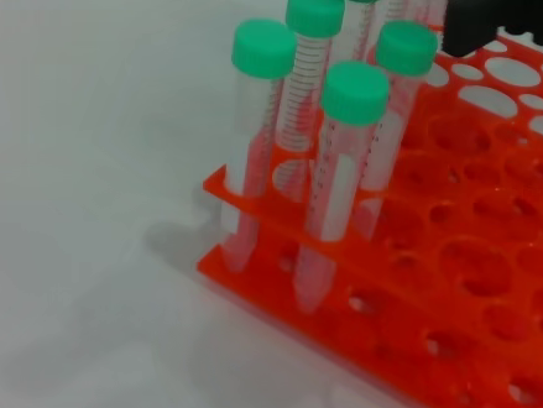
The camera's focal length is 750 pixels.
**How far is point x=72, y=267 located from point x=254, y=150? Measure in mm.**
~100 millimeters

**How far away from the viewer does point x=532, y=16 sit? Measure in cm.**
~22.5 centimeters

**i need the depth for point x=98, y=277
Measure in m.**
~0.312 meters

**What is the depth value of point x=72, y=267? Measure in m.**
~0.315 meters

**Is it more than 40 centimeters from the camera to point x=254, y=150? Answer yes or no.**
no

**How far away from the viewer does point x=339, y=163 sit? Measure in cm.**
~24.9 centimeters

